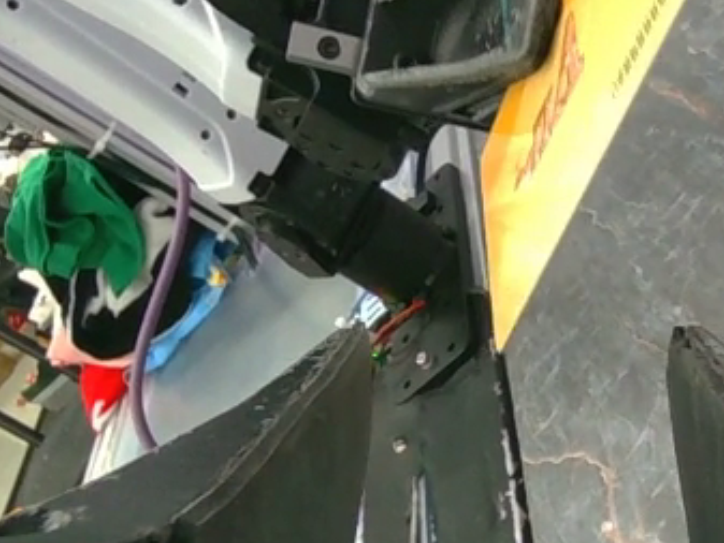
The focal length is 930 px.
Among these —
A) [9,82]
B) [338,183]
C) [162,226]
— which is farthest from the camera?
[162,226]

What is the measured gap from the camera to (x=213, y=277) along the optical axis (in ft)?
3.207

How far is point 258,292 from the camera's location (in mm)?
901

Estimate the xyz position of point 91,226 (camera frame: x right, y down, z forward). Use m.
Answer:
(-0.264, -0.046, 0.987)

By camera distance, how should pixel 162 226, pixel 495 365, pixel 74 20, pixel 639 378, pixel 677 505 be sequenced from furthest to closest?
pixel 162 226 → pixel 495 365 → pixel 74 20 → pixel 639 378 → pixel 677 505

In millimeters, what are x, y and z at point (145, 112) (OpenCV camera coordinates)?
(-110, -83, 509)

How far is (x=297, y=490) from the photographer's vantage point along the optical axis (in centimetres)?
10.3

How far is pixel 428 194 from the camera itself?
26.39 inches

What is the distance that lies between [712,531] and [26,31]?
0.446 meters

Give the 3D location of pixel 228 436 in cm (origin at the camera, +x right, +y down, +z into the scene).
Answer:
(-1.3, 1.7, 10.1)

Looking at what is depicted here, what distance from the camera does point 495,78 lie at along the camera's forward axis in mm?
180

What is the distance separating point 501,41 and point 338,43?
7.8cm

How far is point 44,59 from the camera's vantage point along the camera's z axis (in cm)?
49.1

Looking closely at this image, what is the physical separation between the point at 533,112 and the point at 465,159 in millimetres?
530

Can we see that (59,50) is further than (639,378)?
Yes

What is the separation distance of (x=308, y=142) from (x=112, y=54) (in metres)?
0.149

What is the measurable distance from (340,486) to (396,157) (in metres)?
0.279

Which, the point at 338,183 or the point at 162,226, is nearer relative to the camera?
the point at 338,183

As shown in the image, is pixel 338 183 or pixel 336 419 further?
pixel 338 183

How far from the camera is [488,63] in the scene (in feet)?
0.568

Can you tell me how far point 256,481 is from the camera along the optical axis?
9.1 centimetres

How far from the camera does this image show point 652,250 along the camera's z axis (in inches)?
18.11

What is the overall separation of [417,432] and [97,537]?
1.587ft
